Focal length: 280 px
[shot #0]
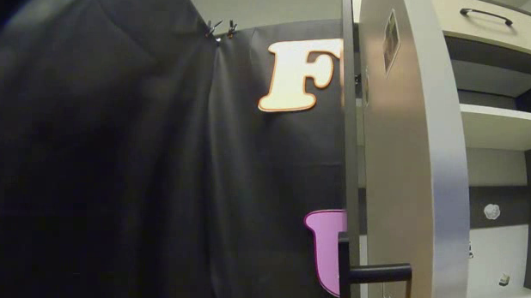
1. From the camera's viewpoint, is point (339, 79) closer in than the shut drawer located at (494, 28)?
No.
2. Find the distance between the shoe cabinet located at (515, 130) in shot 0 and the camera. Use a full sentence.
The distance between the lens and the shoe cabinet located at (515, 130) in shot 0 is 34.5 centimetres.
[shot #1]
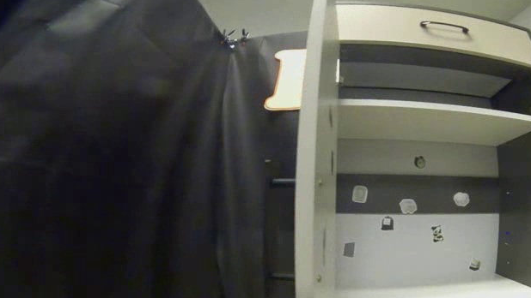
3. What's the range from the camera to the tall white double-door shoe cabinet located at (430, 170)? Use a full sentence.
The range from the camera to the tall white double-door shoe cabinet located at (430, 170) is 63.5 centimetres.
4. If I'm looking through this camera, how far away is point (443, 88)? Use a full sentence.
The z-distance from the camera to point (443, 88) is 63.5 centimetres.
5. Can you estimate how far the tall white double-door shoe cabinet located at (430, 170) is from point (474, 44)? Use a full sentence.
A straight line from point (474, 44) to the tall white double-door shoe cabinet located at (430, 170) would be 40.1 centimetres long.
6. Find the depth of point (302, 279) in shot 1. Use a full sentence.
The estimated depth of point (302, 279) in shot 1 from the camera is 19.3 centimetres.
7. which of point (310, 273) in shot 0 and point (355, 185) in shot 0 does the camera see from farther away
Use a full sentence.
Of point (310, 273) in shot 0 and point (355, 185) in shot 0, the one sitting further away is point (310, 273) in shot 0.
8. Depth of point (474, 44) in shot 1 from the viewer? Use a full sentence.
Point (474, 44) in shot 1 appears at a camera distance of 41.5 centimetres.
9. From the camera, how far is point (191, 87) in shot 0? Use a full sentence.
The z-distance from the camera to point (191, 87) in shot 0 is 76.3 centimetres.
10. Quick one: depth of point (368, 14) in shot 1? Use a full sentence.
From the lens, point (368, 14) in shot 1 is about 50.5 centimetres away.
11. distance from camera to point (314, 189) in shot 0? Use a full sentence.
Relative to the camera, point (314, 189) in shot 0 sits at a depth of 70.9 centimetres.
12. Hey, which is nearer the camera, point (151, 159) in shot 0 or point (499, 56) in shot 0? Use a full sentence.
Looking at point (151, 159) in shot 0 and point (499, 56) in shot 0, the camera sits closer to point (499, 56) in shot 0.
